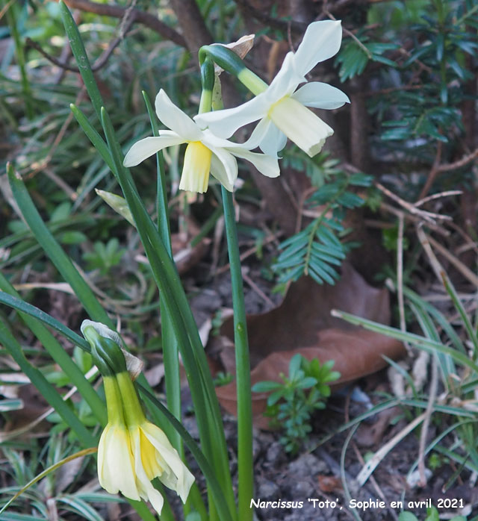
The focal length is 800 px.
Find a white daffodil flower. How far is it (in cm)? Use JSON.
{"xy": [198, 150], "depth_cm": 33.1}
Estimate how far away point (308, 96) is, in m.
0.328
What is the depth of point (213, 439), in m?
0.407
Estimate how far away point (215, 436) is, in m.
0.406
